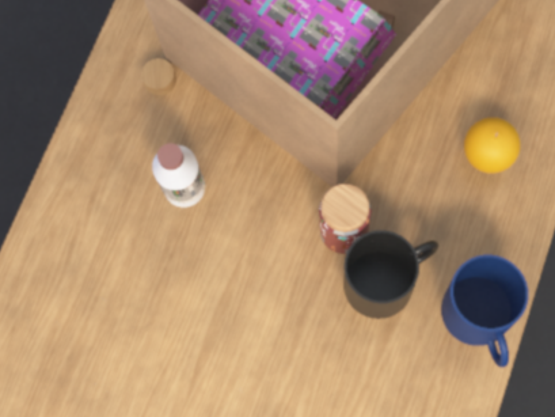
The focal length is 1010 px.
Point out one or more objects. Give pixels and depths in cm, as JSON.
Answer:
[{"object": "box", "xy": [297, 25], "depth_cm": 126.1}, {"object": "bottle", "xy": [178, 174], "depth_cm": 122.7}, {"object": "mug", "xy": [485, 303], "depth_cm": 126.1}, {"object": "jar", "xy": [343, 216], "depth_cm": 118.6}]

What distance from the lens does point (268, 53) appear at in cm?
126.9

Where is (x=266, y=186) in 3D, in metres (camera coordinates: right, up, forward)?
(-0.014, 0.028, 1.324)

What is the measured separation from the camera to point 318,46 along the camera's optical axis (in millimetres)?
1246

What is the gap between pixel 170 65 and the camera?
1.357 meters

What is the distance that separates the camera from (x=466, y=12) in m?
1.261

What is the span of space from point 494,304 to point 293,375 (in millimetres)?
266

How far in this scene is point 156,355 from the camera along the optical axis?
1.269 m

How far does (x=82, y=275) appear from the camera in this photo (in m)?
1.304

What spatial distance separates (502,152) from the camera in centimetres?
125.7

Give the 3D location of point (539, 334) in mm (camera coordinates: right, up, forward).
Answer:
(512, -247, 1968)

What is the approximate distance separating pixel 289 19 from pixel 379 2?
0.180 m

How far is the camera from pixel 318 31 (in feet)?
4.101
